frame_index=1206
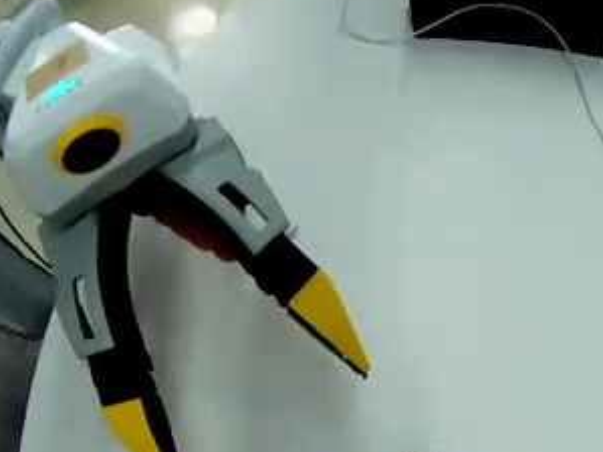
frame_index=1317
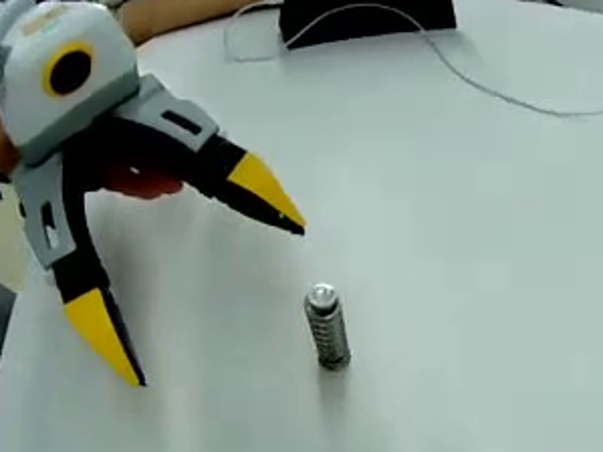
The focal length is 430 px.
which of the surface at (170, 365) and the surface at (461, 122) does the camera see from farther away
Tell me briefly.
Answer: The surface at (461, 122) is the farther one.
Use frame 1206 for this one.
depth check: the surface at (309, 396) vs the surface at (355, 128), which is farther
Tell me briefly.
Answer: The surface at (355, 128), by depth.
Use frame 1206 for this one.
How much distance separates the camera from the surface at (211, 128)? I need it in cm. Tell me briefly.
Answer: About 18 cm.
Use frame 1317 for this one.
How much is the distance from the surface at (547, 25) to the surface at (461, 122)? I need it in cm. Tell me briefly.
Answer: Somewhere around 37 cm.
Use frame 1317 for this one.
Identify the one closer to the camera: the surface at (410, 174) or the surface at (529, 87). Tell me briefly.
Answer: The surface at (410, 174) is closer.
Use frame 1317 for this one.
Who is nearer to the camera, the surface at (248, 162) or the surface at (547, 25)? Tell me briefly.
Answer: It looks like the surface at (248, 162) is nearer.
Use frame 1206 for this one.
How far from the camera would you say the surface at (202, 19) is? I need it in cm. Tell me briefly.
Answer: Roughly 199 cm from the viewpoint.
